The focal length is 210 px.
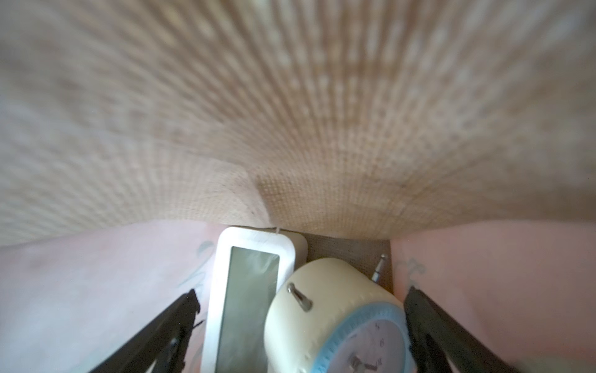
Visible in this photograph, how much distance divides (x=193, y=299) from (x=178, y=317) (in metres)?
0.013

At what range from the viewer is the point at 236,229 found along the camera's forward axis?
0.180 m

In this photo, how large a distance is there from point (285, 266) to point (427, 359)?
0.102 m

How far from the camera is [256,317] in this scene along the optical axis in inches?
6.39

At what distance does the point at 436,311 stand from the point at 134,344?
0.104m

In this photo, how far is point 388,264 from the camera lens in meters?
0.169

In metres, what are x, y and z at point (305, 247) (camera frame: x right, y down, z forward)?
(0.008, 0.051, 0.187)

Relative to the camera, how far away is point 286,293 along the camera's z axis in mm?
135

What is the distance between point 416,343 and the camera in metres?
0.084

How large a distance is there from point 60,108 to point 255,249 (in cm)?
14.3

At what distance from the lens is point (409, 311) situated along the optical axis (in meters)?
0.089

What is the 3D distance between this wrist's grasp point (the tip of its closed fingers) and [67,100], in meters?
0.098

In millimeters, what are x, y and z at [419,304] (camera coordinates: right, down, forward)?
(48, 43, 81)

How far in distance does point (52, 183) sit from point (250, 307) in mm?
144

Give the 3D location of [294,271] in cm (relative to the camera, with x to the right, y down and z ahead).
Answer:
(-0.2, 6.2, 16.3)

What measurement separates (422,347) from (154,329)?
10.1 centimetres

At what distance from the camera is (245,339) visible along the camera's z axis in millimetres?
163

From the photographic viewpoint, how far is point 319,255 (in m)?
0.193

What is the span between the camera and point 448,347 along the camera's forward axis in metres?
0.065
